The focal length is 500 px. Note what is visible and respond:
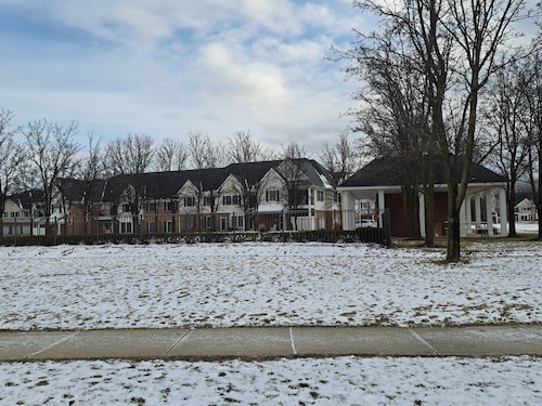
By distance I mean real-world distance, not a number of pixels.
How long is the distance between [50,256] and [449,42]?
1935cm

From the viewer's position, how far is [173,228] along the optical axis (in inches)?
1327

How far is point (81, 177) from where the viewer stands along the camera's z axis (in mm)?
46174

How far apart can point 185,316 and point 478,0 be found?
13988 millimetres

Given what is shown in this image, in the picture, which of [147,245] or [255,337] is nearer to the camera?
[255,337]

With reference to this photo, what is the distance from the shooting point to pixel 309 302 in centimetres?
985

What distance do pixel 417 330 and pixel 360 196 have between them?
3377 centimetres

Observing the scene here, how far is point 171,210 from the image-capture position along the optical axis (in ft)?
195

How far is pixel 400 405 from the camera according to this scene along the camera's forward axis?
4471mm

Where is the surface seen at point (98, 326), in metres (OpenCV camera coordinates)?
(-2.91, 2.08, 8.26)

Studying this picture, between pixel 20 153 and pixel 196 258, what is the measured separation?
1074 inches

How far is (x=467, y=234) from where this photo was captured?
3660 cm

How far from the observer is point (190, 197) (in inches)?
2312

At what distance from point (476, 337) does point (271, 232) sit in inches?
794

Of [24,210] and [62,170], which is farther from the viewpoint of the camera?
[24,210]

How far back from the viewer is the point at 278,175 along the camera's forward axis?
54676 millimetres

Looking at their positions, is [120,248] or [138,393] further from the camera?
[120,248]

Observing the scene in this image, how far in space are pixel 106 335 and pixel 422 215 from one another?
96.8 feet

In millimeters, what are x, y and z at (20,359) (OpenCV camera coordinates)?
(-3226, 2022, 6291)

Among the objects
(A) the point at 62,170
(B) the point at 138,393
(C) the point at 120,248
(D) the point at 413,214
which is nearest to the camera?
(B) the point at 138,393

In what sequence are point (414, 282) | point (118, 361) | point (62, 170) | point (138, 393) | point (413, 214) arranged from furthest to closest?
point (62, 170) → point (413, 214) → point (414, 282) → point (118, 361) → point (138, 393)

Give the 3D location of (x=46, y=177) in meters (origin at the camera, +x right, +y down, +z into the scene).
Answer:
(-18.89, -2.18, 41.39)

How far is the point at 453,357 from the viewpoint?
612 centimetres
